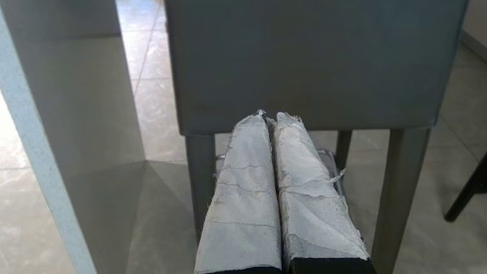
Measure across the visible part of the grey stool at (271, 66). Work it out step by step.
Real size ~ 40.2 cm
Opposite edges: (169, 39), (438, 110)
Size in pixels = sqrt((438 - 169)**2 + (110 - 39)**2) = 278 px
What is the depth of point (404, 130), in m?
0.644
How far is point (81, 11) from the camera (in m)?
0.794
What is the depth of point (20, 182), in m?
1.356
